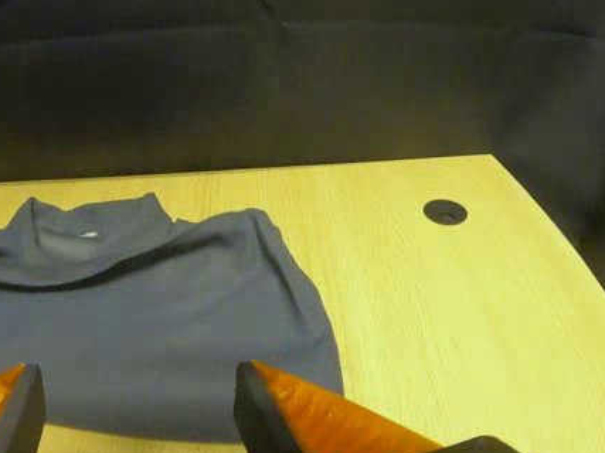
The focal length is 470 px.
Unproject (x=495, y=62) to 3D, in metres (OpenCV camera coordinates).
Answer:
(0.270, -0.216, 0.520)

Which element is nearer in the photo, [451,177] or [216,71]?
[216,71]

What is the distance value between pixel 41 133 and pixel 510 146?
67.1 cm

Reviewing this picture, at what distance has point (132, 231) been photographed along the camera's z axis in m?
0.48

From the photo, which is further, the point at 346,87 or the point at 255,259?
the point at 346,87

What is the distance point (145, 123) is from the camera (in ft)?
1.71

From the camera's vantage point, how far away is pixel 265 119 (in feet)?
1.78

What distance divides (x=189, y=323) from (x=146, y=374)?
0.07 metres

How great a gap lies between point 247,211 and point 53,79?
0.29m

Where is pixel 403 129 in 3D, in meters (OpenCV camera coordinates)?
(0.140, -0.136, 0.585)

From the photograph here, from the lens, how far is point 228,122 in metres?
0.54

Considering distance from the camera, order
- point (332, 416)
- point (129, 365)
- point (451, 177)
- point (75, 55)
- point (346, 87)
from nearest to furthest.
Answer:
point (332, 416) → point (129, 365) → point (75, 55) → point (346, 87) → point (451, 177)

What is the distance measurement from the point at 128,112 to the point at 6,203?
0.24m

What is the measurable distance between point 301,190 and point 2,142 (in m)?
0.41

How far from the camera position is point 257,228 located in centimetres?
46.6

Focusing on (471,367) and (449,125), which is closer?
(471,367)

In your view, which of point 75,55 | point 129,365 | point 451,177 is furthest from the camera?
point 451,177

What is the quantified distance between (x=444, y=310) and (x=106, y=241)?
1.190 feet

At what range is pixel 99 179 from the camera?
0.58m

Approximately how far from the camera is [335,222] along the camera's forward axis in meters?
0.51

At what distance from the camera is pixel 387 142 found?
599mm

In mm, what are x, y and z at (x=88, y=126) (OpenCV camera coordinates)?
(-263, -142, 509)

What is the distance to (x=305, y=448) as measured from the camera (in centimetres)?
10.3
